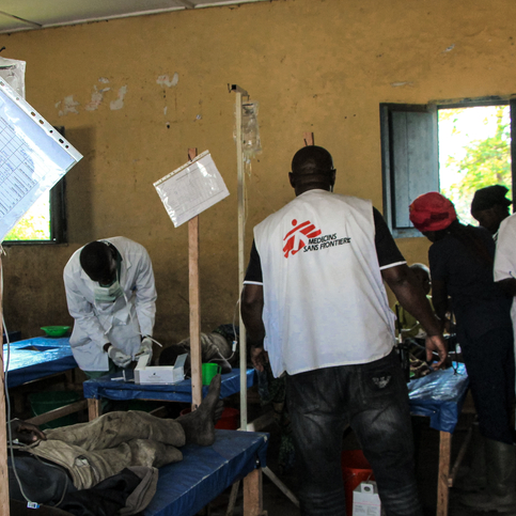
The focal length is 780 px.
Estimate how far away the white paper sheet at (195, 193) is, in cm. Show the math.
Endpoints: (164, 206), (219, 171)
Actual size ≈ 24.7 cm
Apparent size = √((219 - 164)² + (206 - 171)²) = 65 px
Distance from the camera = focal length × actual size / apparent size = 780 × 24.7 / 65 = 296.4 cm
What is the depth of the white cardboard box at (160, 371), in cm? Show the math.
Endpoints: (134, 377), (183, 367)
Actual size ≈ 23.0 cm
Apparent size = √((183 - 134)² + (377 - 367)²) = 50 px
Distance from the camera = focal length × actual size / apparent size = 780 × 23.0 / 50 = 358.8 cm
